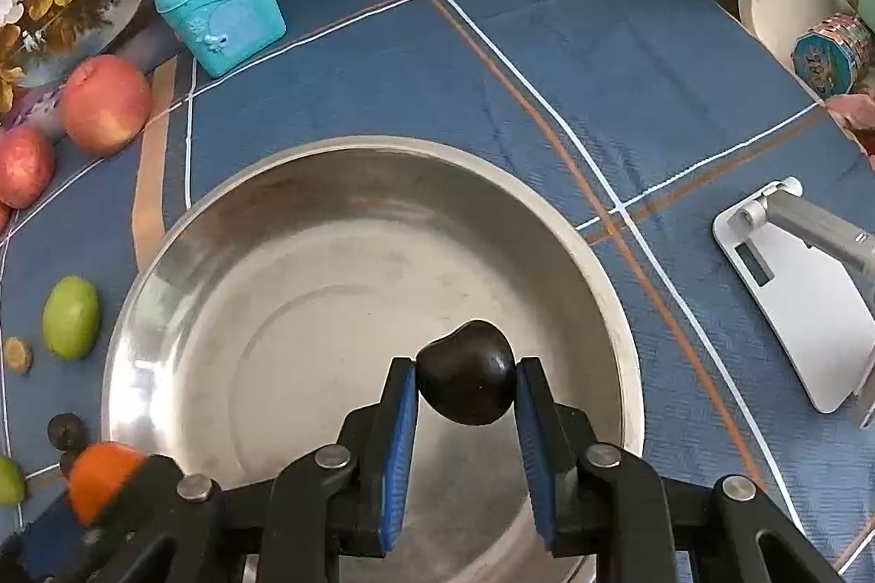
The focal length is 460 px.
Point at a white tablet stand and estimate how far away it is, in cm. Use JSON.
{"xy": [811, 265], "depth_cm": 17.3}
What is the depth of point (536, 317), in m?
0.177
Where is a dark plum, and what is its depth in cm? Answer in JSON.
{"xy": [467, 372], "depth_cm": 11.1}
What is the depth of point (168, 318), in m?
0.186
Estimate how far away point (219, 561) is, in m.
0.055
